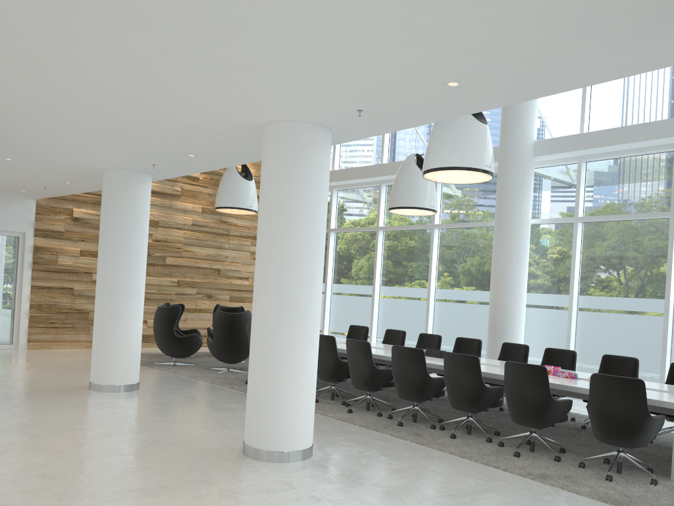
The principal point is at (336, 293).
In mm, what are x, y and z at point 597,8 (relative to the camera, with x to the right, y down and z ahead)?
(1331, -1457, 2985)

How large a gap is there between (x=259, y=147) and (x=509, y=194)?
19.2ft

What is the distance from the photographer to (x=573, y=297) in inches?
411

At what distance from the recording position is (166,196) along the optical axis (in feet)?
45.6

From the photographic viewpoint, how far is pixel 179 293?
14.2 m

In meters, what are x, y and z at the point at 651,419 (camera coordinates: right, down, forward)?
(2.84, 1.13, 5.27)

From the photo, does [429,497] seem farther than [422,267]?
No

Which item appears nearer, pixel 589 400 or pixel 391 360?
pixel 589 400

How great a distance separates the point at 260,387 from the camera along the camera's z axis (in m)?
5.33

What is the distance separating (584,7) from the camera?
299 cm

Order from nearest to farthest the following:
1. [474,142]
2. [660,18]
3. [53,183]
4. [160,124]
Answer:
[660,18] < [160,124] < [474,142] < [53,183]

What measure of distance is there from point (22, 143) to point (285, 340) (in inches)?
169

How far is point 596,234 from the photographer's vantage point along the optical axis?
407 inches

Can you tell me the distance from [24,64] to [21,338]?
9.11 meters

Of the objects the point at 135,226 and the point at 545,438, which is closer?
the point at 545,438

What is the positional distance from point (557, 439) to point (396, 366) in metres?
2.06

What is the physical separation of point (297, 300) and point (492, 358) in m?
6.40

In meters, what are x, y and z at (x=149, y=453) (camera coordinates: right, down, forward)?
(-1.71, 1.46, 5.31)

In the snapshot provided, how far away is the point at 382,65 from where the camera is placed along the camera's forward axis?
3902 mm

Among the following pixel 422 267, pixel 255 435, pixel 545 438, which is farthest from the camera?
pixel 422 267

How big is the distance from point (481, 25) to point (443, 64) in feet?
1.89

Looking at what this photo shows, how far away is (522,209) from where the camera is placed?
10604mm

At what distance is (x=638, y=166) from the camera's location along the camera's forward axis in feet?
32.4
